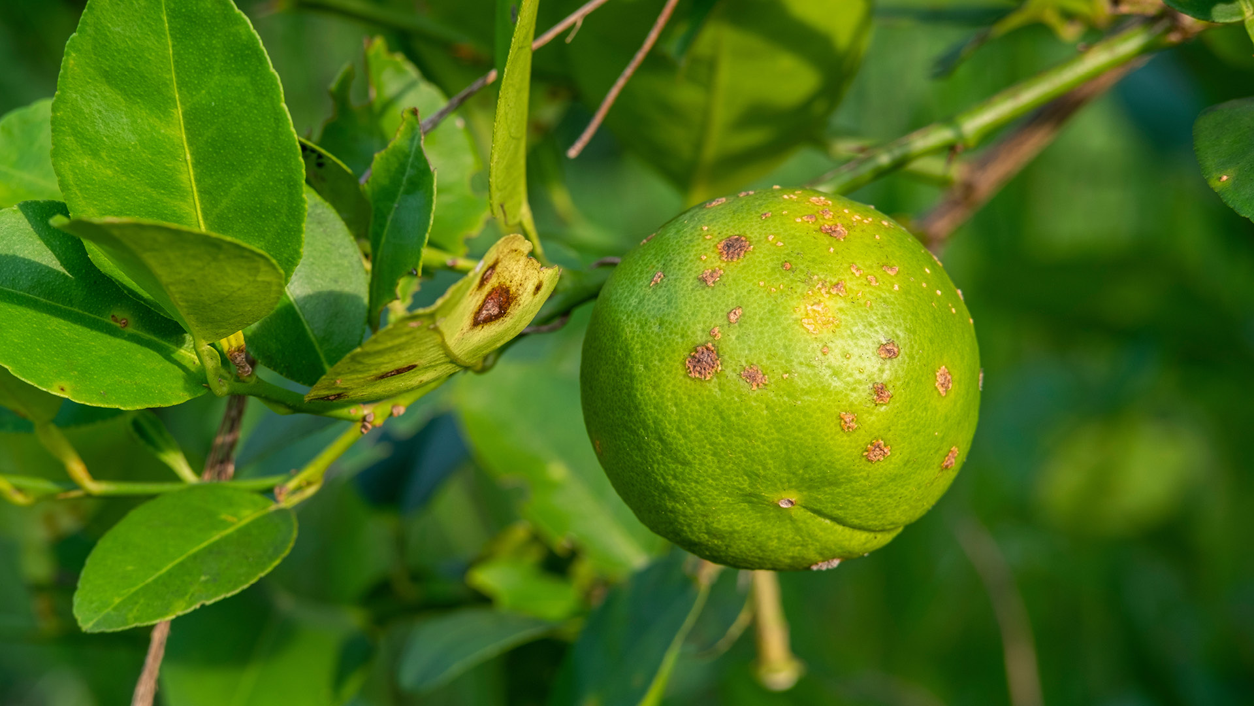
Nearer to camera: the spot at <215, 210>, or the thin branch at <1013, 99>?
The spot at <215, 210>, by the look of it.
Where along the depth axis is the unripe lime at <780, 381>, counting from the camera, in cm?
Close to 14.7 cm.
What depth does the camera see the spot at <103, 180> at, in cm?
The depth is 14.4 cm.
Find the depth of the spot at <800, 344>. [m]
I'd estimate 0.147 m.
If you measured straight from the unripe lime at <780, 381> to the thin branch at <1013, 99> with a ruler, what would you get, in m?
Straight line: 0.069 m.
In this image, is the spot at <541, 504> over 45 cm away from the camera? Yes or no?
No.
